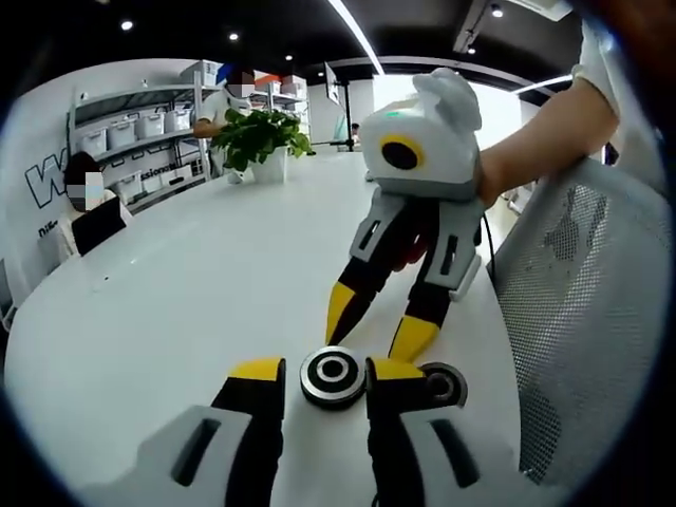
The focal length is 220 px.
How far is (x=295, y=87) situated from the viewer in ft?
11.195

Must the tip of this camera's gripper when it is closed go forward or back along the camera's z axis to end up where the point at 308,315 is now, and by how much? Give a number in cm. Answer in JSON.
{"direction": "forward", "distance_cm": 8.0}

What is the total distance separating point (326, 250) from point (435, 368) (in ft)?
0.681

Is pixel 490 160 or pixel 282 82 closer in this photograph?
pixel 490 160

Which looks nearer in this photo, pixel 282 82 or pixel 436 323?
pixel 436 323

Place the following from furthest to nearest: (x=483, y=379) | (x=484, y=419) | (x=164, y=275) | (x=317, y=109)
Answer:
(x=317, y=109) → (x=164, y=275) → (x=483, y=379) → (x=484, y=419)

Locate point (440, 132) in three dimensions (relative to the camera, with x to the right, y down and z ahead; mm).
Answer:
(58, -67, 96)

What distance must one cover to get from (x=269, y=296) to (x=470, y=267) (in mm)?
184

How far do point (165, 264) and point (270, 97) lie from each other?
3679mm

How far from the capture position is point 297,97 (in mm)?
3572

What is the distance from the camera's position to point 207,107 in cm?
99.0

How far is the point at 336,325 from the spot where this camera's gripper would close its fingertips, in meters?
0.042

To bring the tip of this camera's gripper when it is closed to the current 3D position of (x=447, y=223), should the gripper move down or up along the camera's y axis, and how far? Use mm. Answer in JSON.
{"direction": "up", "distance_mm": 80}

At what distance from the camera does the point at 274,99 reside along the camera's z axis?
10.633 ft

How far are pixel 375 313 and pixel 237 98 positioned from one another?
1547mm

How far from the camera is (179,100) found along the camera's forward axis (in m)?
1.784

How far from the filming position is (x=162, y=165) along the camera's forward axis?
1.965m

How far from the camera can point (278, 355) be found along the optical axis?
15.8 centimetres

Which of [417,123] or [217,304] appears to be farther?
[217,304]

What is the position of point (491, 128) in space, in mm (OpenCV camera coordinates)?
(3957, -3209, 3841)

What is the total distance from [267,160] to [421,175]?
27.91 inches

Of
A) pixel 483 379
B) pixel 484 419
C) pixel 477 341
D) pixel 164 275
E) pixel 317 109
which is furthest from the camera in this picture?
pixel 317 109

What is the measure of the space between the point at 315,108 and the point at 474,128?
6.063 m

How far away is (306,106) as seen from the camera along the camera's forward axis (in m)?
4.146

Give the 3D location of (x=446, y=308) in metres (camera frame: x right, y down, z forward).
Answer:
(0.067, 0.031, 0.119)

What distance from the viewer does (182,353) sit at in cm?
15.2

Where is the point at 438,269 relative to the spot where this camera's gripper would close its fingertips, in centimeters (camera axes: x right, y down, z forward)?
(6.1, -5.0, 1.0)
